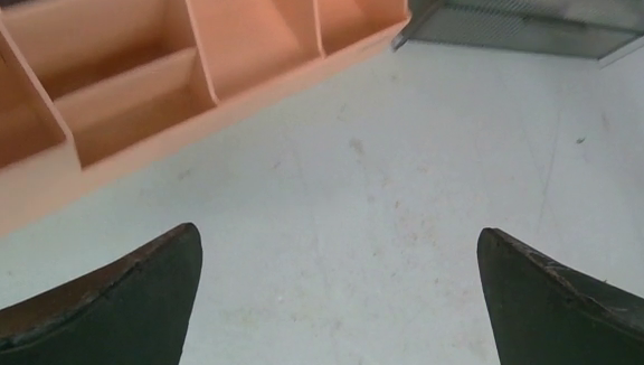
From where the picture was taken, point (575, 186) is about 42 cm away.
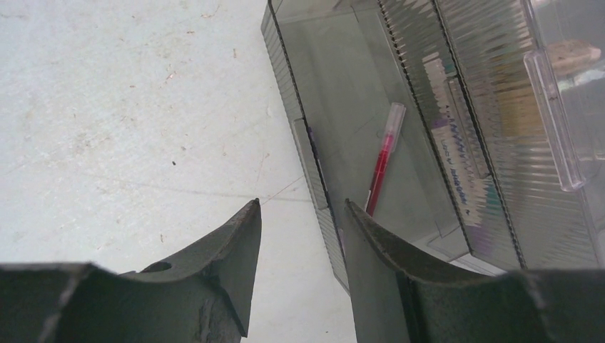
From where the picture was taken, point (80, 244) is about 24 cm away.
